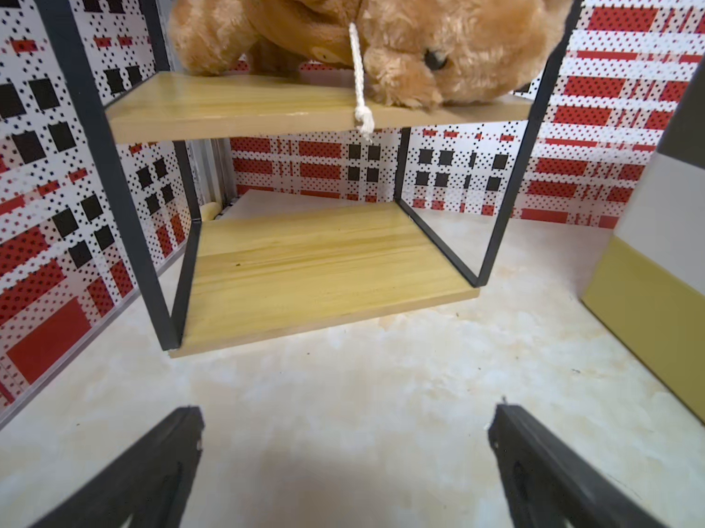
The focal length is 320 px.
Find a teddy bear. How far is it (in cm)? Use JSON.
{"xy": [460, 30], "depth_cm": 16.5}
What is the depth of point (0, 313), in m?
0.257
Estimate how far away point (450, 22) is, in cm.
16.4
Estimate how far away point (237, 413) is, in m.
0.223
